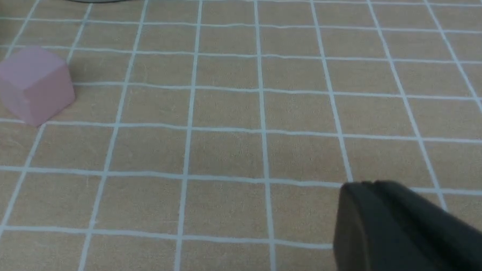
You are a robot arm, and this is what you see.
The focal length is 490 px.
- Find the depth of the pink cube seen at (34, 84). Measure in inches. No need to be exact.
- About 12 in from the camera.
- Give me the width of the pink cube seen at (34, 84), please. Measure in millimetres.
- It's about 51 mm across.
